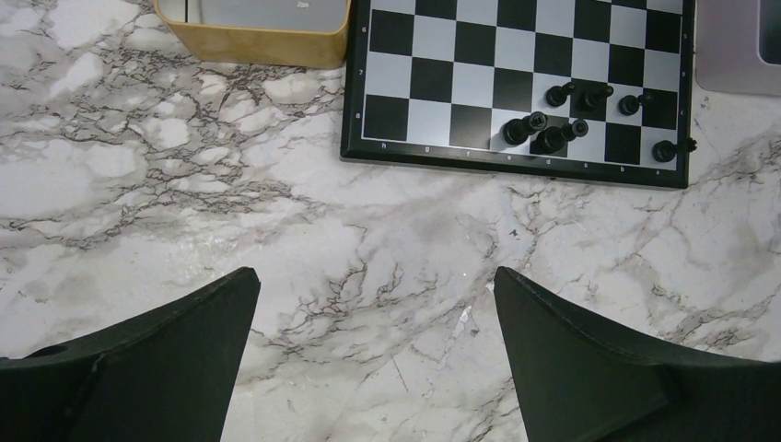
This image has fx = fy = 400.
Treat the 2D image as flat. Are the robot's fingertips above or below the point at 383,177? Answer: The robot's fingertips appear below the point at 383,177 in the 2D image.
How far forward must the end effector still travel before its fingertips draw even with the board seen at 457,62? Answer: The board seen at 457,62: 20.1 cm.
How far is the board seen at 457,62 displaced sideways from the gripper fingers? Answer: Probably 5.6 cm right.
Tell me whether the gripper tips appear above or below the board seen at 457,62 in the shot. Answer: In the shot, the gripper tips are below the board seen at 457,62.
